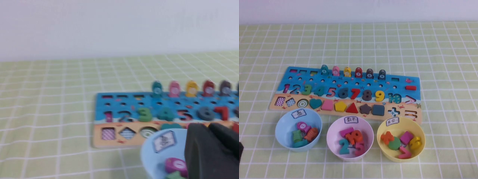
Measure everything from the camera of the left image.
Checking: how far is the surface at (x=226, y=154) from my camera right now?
about 0.083m
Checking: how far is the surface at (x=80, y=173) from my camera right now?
about 0.306m
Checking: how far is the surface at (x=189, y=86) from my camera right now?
about 0.463m
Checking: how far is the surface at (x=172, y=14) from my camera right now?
about 0.675m
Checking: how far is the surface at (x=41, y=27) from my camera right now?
about 0.617m
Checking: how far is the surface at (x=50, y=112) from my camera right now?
about 0.434m
